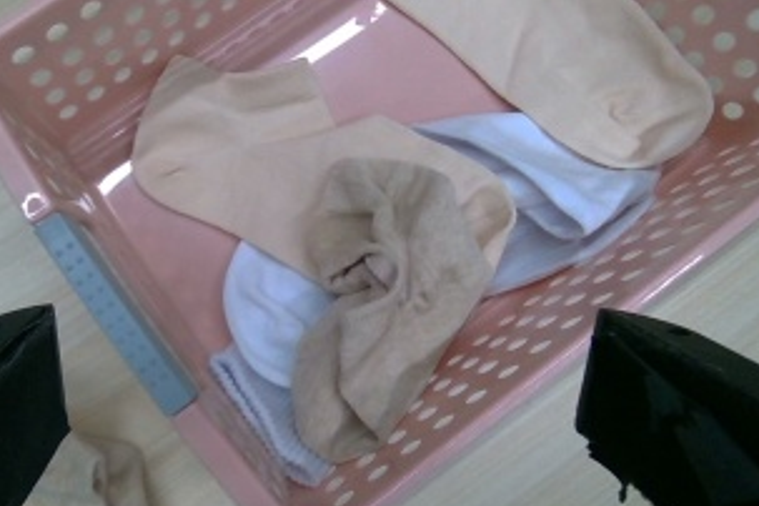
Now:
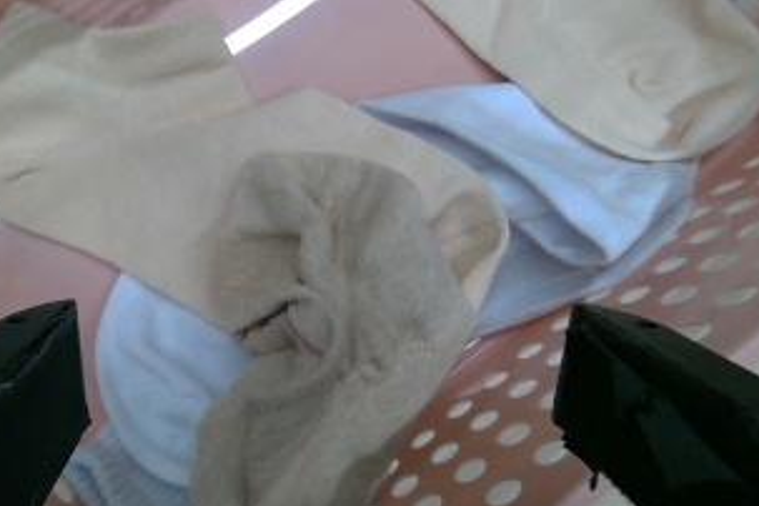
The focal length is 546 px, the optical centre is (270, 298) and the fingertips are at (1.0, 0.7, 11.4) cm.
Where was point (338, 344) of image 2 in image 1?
[399, 281]
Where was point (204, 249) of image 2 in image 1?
[301, 224]
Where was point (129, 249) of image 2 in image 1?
[247, 224]
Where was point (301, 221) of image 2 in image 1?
[373, 204]
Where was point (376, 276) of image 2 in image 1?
[425, 238]
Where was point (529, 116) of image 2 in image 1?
[534, 136]
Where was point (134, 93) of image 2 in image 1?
[252, 117]
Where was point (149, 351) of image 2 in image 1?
[260, 295]
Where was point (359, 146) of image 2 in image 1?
[412, 154]
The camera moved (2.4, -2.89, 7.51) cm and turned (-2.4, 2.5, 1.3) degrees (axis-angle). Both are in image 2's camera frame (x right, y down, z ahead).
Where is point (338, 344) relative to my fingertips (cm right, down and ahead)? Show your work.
Match in image 1: (399, 281)
Lens distortion: small
Without the rotation = (399, 281) rotated by (2.4, -2.5, -1.3) degrees = (374, 256)
Shift in y = 256 − 344 = -88 px
Pixels from centre = 256 − 298 = -42 px
Depth = (focal length × move down − pixels from centre × move ahead) ÷ shift = (546 × (-2.89) − (-42) × 7.51) ÷ (-88) = (-1577.94 − (-315.42)) ÷ (-88) = -1262.52 ÷ (-88) = 14.3 cm
Right of the camera = (x − centre x) × depth ÷ focal length = (338 − 270) × 14.3 ÷ 546 = 1.8 cm
Down from the camera = (y − centre y) × depth ÷ focal length = (344 − 298) × 14.3 ÷ 546 = 1.2 cm
From the fingertips = (right, down, depth) − fingertips = (1.8, 1.2, 14.3) − (1.0, 0.7, 11.4) = (0.8, 0.5, 2.9) cm
If I closed now, would that point be between the fingertips? no
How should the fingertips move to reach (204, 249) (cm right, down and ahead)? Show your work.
Match in image 1: (301, 224)
Lens distortion: small
Without the rotation = (301, 224) rotated by (2.4, -2.5, -1.3) degrees = (275, 200)
Shift in x = 275 − 204 = 71 px
Pixels from centre = 275 − 270 = 5 px
Depth = (focal length × move right − pixels from centre × move ahead) ÷ shift = (546 × 2.4 − 5 × 7.51) ÷ 71 = (1310.4 − 37.55) ÷ 71 = 1272.85 ÷ 71 = 17.9 cm
Right of the camera = (x − centre x) × depth ÷ focal length = (204 − 270) × 17.9 ÷ 546 = -2.2 cm
Down from the camera = (y − centre y) × depth ÷ focal length = (249 − 298) × 17.9 ÷ 546 = -1.6 cm
From the fingertips = (right, down, depth) − fingertips = (-2.2, -1.6, 17.9) − (1.0, 0.7, 11.4) = (-3.2, -2.3, 6.5) cm
If I closed now, would that point be between the fingertips? no
